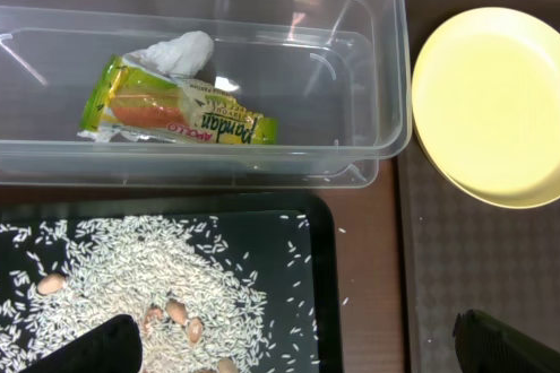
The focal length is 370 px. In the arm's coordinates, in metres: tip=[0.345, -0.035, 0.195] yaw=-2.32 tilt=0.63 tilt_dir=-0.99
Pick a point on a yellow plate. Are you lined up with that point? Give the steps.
Yellow plate: at (507, 112)
Going straight down, the gripper lands at: (251, 282)
Error right in the image ≈ 0.235 m
Error up in the image ≈ 0.156 m
Image right, in the arm's axes = (cos(yaw), sin(yaw)) = (cos(-2.32), sin(-2.32)) = (-0.681, -0.732)
Image up, in the arm's axes = (-sin(yaw), cos(yaw)) = (0.732, -0.681)
Move = error right * image right + error up * image up = 0.235 * (-0.681, -0.732) + 0.156 * (0.732, -0.681) = (-0.046, -0.278) m
Target = tip + move = (0.345, -0.035) + (-0.046, -0.278) = (0.299, -0.313) m
Distance to move = sqrt((-0.046)^2 + (-0.278)^2) = 0.282 m
Lined up (within 0.02 m)? 0.282 >= 0.02, so no
